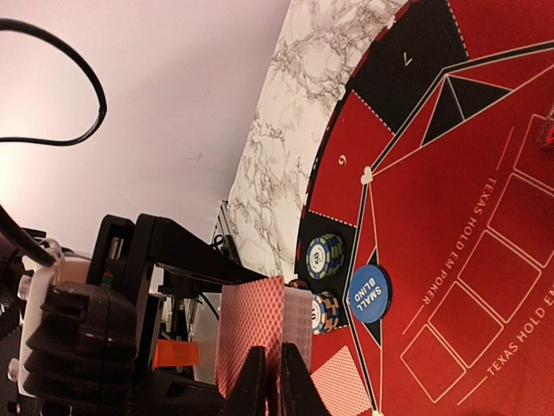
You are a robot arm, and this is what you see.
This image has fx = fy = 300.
> As the camera sees it, on which side, left or right, is the blue disc free to be touched without a sideways swipe also catching the all-in triangle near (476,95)?
Left.
> Suppose a calibration error shifted a marker from the blue disc to the all-in triangle. In which direction is the shift, right or left?
Right.
> Measuring in pixels up from the bottom edge of the photo, is the all-in triangle at a lesser height than the blue disc?
No.
